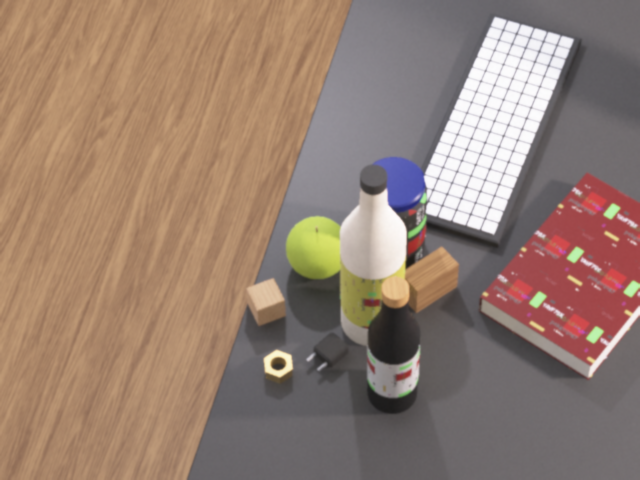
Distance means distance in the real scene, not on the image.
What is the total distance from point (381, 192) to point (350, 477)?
353 millimetres

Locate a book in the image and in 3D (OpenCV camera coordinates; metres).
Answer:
(574,278), at (0.311, 0.047, 2.279)

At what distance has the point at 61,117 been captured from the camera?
330.9 cm

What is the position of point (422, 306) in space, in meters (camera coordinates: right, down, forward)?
(0.126, 0.082, 2.292)

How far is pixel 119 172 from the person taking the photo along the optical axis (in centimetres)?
323.8

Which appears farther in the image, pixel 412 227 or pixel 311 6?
pixel 311 6

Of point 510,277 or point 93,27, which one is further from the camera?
point 93,27

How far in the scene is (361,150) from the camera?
243.6cm

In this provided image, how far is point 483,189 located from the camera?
2377mm

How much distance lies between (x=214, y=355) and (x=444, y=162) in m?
0.762

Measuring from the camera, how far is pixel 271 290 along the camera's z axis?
2.274 meters

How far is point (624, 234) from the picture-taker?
2.314m

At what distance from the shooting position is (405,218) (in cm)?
223.0

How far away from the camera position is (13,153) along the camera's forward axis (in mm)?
3265

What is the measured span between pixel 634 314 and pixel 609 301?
35 mm

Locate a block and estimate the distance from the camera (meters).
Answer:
(431, 278), 2.263 meters

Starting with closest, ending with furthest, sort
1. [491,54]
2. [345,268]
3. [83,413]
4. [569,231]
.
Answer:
[345,268] < [569,231] < [491,54] < [83,413]

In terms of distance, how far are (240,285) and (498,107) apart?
0.789 m

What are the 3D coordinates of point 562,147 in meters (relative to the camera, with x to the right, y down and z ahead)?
(0.317, -0.121, 2.434)
